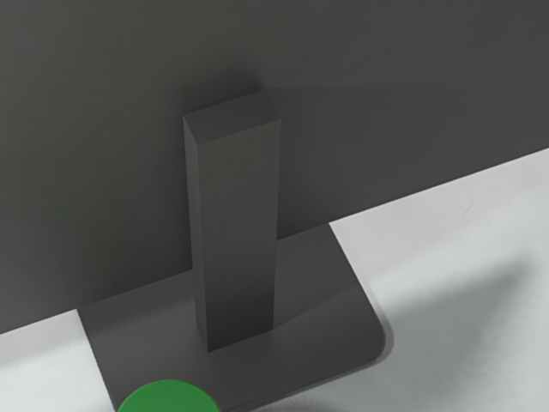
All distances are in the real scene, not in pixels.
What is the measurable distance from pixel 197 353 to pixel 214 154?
0.256m

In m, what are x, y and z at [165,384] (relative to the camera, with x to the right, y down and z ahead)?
(-0.073, 0.121, 0.868)

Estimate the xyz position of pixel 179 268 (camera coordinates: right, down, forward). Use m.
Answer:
(-0.069, 0.045, 0.936)

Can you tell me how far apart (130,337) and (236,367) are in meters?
0.087

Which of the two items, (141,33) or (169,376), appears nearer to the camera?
(141,33)

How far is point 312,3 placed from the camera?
75.7 centimetres

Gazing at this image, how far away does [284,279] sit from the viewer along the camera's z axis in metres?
1.040

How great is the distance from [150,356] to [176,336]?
0.026 metres

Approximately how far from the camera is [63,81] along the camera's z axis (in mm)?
725

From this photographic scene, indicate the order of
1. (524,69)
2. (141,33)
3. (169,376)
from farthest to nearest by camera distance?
(169,376), (524,69), (141,33)

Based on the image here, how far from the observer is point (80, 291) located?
35.72 inches

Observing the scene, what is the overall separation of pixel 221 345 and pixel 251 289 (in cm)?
7.4

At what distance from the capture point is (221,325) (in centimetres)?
97.4

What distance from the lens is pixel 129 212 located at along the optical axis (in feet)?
2.800

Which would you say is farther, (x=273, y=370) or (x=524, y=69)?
(x=273, y=370)

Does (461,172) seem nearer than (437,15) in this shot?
No

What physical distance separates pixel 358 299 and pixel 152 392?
22.8cm

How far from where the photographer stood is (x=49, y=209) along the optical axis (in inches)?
32.13

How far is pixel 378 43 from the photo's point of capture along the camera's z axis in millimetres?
814

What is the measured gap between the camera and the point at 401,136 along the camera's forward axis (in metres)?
0.913

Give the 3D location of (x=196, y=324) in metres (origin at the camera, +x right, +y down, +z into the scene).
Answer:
(-0.062, 0.093, 1.015)

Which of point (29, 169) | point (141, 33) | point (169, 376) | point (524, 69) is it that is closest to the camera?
point (141, 33)

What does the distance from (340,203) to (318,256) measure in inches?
4.26
